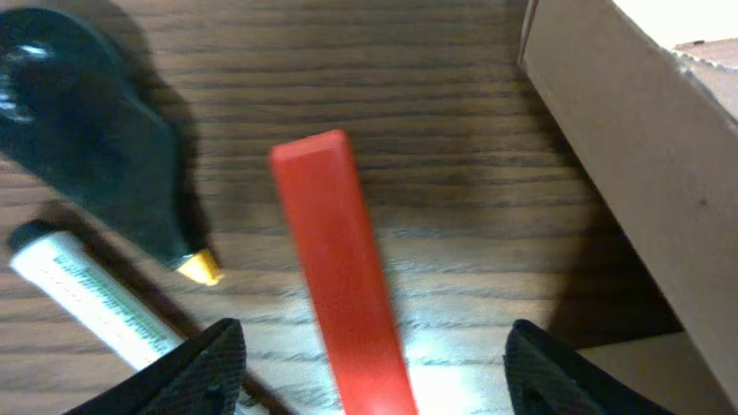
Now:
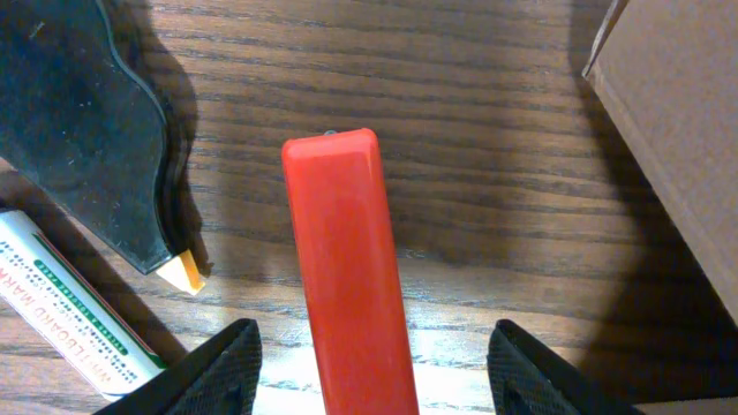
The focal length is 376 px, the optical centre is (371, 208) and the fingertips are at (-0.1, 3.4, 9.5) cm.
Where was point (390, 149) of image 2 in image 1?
[364, 145]
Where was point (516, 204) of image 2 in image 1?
[479, 180]
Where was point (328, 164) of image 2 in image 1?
[307, 163]
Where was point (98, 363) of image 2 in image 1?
[142, 350]
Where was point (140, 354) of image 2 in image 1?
[176, 339]
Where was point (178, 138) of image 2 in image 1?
[184, 157]
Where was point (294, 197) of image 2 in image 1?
[284, 197]
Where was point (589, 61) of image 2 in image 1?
[520, 51]
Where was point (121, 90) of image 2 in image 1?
[136, 123]
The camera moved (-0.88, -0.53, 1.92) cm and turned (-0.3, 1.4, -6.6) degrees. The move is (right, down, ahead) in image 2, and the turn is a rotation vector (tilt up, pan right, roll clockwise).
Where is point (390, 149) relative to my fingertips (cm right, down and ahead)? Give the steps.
In image 1: (364, 145)
Lens distortion: small
Corrected for the turn = (364, 145) rotated by (0.3, -1.4, 6.6) degrees = (362, 142)
Shift in x = 362 - 390 = -28 px
Pixels from centre = 362 - 371 = -9 px
Depth = (focal length * move right - pixels from centre * move ahead) / shift = (376 * (-0.88) - (-9) * 1.92) / (-28) = (-330.88 - (-17.28)) / (-28) = -313.6 / (-28) = 11.2 cm
Right of the camera = (x - centre x) * depth / focal length = (390 - 371) * 11.2 / 376 = 0.6 cm
Down from the camera = (y - centre y) * depth / focal length = (149 - 208) * 11.2 / 376 = -1.8 cm
Offset = (right, down, depth) - fingertips = (0.6, -1.8, 11.2) - (-0.1, 3.4, 9.5) = (0.7, -5.2, 1.7) cm
Between the fingers? no
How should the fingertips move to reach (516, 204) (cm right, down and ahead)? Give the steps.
In image 1: (479, 180)
Lens distortion: small
Corrected for the turn = (479, 180) rotated by (0.3, -1.4, 6.6) degrees = (472, 190)
Shift in x = 472 - 516 = -44 px
Pixels from centre = 472 - 371 = 101 px
Depth = (focal length * move right - pixels from centre * move ahead) / shift = (376 * (-0.88) - 101 * 1.92) / (-44) = (-330.88 - 193.92) / (-44) = -524.8 / (-44) = 11.9 cm
Right of the camera = (x - centre x) * depth / focal length = (516 - 371) * 11.9 / 376 = 4.6 cm
Down from the camera = (y - centre y) * depth / focal length = (204 - 208) * 11.9 / 376 = -0.1 cm
Offset = (right, down, depth) - fingertips = (4.6, -0.1, 11.9) - (-0.1, 3.4, 9.5) = (4.7, -3.5, 2.4) cm
Between the fingers? no
